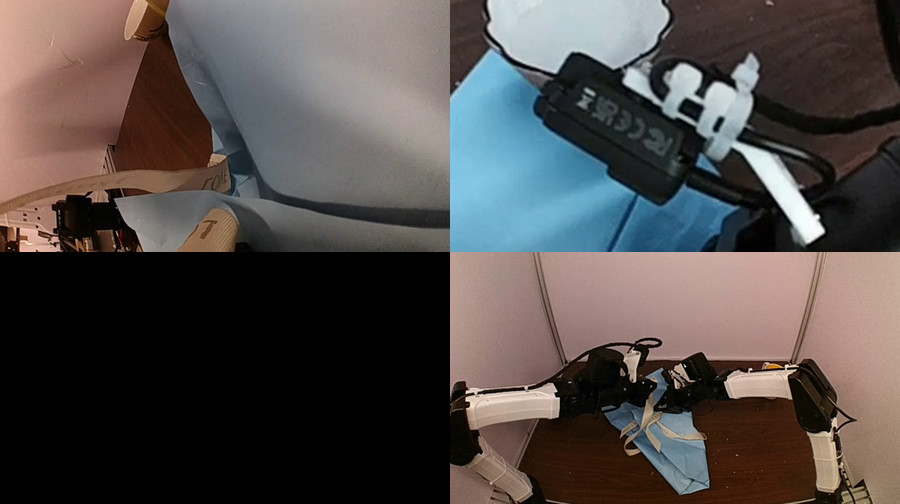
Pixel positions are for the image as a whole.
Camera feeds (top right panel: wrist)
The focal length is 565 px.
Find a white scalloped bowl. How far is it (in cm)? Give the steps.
Position in the image: (578, 9)
Edge pixels: (486, 19), (668, 4)
Size in the image = sqrt((668 - 486)^2 + (19 - 4)^2) = 183 px
Actual size ≈ 13.7 cm
Distance = focal length * actual size / size in the image = 565 * 13.7 / 183 = 42.3 cm
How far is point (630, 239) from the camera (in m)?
0.22
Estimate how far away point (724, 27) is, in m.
0.48
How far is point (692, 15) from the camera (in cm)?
48.2
